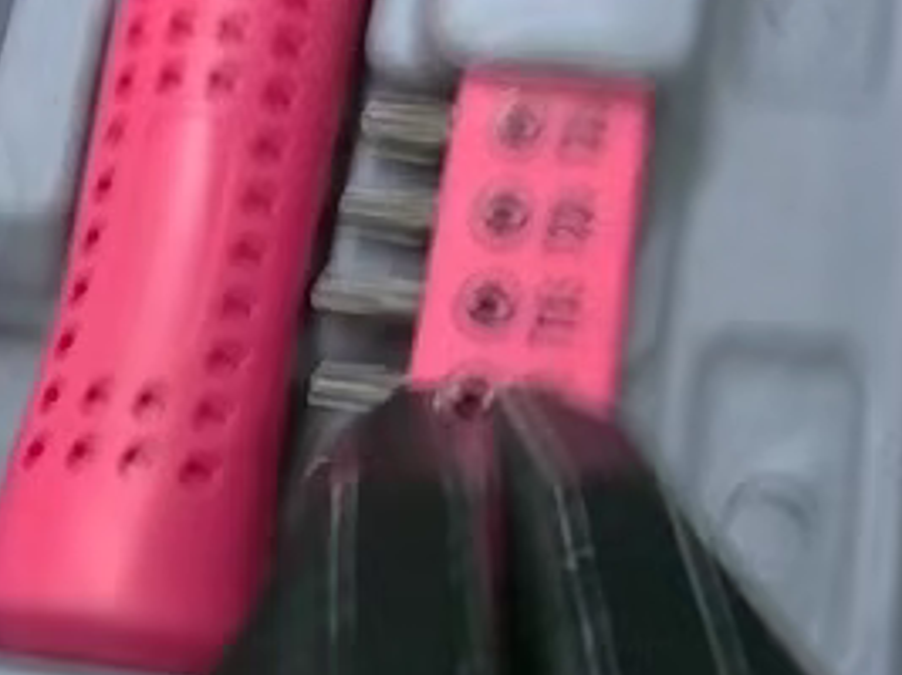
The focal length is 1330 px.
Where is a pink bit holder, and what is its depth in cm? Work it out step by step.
Location: (525, 227)
Endpoints: (432, 221), (633, 247)
Span in pixels = √((633 − 432)² + (247 − 221)²) = 203 px
Physical span ≈ 1.6 cm
Depth = focal length × physical span / span in pixels = 1330 × 1.6 / 203 = 10.5 cm
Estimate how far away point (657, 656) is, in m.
0.063
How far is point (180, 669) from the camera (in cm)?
9.8
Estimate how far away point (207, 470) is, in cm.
10.1
